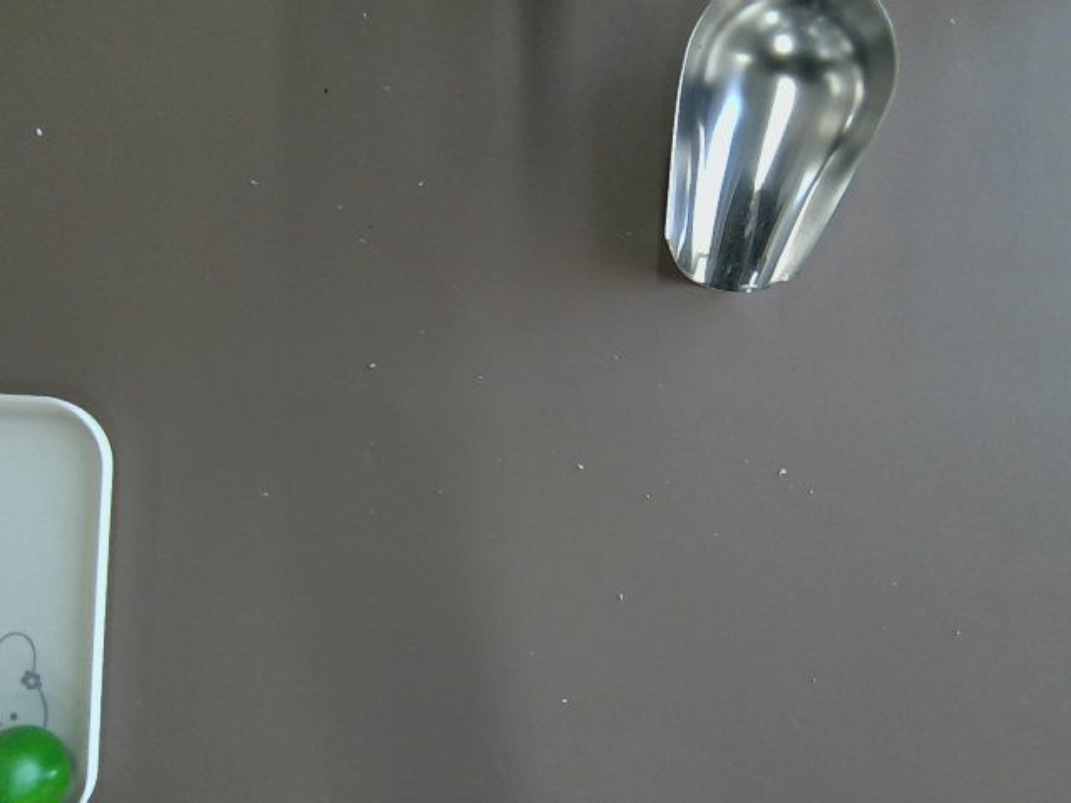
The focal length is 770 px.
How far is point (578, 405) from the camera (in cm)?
39.5
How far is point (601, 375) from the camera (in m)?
0.40
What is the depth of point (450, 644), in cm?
39.4
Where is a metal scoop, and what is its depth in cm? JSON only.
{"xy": [787, 79], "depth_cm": 37.2}
